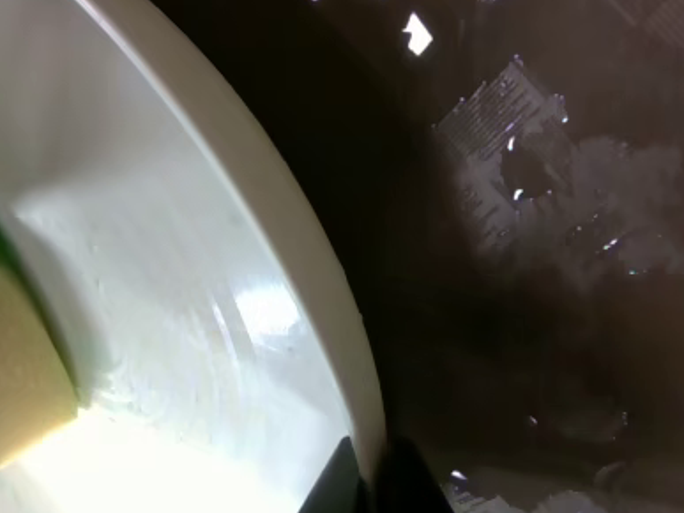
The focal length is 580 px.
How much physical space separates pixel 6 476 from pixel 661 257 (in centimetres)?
19.9

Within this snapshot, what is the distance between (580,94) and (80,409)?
0.497 feet

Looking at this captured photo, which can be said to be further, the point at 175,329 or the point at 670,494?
the point at 175,329

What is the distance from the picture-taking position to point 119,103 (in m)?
0.100

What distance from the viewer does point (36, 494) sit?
186mm

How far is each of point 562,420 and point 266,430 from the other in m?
0.059

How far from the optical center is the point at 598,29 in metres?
0.060

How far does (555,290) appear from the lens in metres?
0.075

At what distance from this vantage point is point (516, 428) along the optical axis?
8.8 cm

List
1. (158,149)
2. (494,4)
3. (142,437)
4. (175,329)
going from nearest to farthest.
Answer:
(494,4) → (158,149) → (175,329) → (142,437)

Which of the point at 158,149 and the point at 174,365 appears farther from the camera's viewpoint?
the point at 174,365

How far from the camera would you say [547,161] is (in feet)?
0.226

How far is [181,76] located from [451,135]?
0.116ft

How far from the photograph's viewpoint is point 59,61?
0.343 feet

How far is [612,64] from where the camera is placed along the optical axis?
2.39 inches

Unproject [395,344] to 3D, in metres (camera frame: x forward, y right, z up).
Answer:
(0.095, 0.009, -0.014)

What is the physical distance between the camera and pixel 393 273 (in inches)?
3.50

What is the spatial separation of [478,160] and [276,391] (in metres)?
0.060

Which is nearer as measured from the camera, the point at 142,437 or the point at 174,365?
the point at 174,365

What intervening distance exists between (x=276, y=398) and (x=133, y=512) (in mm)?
88

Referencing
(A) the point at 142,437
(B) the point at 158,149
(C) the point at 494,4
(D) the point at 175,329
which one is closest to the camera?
(C) the point at 494,4

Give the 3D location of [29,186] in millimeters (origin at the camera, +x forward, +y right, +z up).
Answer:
(128, -67, 15)

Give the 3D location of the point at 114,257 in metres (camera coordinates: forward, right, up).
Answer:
(0.122, -0.047, 0.000)
